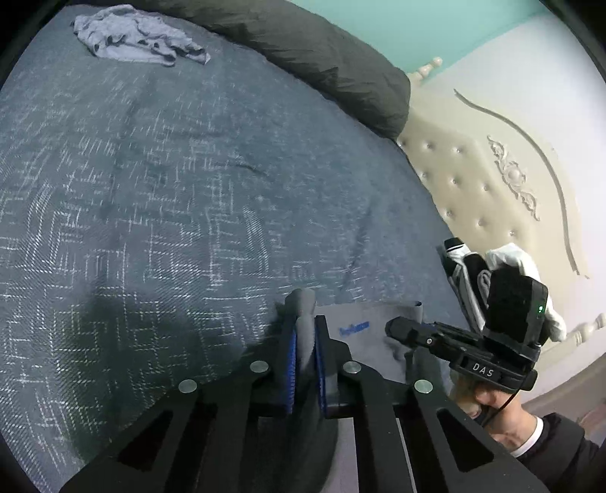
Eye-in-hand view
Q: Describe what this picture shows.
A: A robotic gripper holds up part of a grey cloth over a bed, while a hand grips a black device marked DAS on the right.
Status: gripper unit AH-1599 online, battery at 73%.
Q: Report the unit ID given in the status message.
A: The unit ID is AH-1599.
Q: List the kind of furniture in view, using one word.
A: Bed
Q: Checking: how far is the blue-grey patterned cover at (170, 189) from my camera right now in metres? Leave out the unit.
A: 0.116
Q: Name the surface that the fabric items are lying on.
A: They are on a bed.
